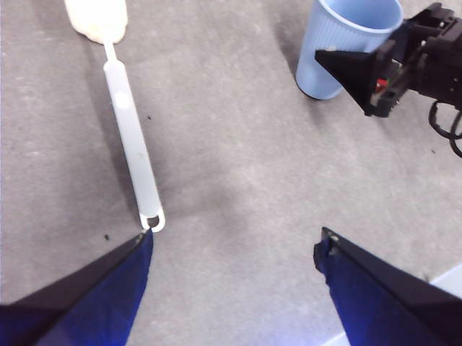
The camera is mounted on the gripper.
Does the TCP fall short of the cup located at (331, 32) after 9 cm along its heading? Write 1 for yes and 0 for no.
1
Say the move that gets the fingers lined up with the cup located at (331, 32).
8.7 cm to the right, 8.7 cm up
